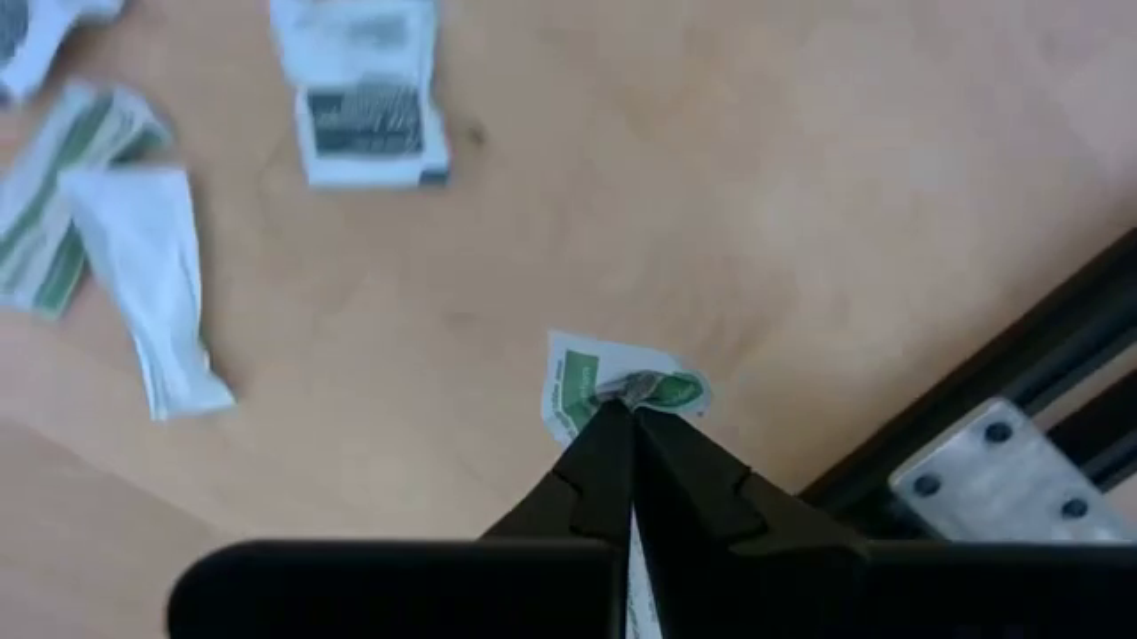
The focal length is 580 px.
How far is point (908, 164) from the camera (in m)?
0.190
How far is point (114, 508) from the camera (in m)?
0.235
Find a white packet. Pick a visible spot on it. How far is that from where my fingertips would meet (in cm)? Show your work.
Where the fingertips would meet: pixel (624, 420), depth ~ 10.9 cm
White packet: pixel (132, 203), depth ~ 18.4 cm
Forward = object depth - fingertip depth = 18.4 - 10.9 = 7.5 cm
Right of the fingertips ~ -15.1 cm
Down from the fingertips ~ -5.7 cm
Straight-line distance = sqrt(forward**2 + right**2 + down**2) = sqrt(7.5**2 + (-15.1)**2 + (-5.7)**2) = 17.8 cm
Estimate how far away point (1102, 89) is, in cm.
18.3
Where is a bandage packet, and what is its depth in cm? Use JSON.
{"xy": [103, 126], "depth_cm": 17.5}
